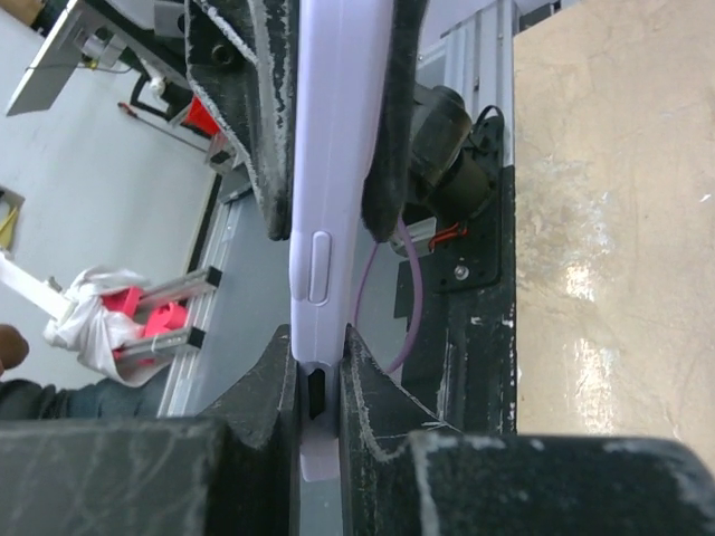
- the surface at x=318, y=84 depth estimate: 7 cm
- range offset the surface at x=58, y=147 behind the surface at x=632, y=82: 193 cm
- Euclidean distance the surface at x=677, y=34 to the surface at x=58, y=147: 268 cm
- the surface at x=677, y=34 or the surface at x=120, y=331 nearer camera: the surface at x=677, y=34
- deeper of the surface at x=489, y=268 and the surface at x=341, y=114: the surface at x=489, y=268
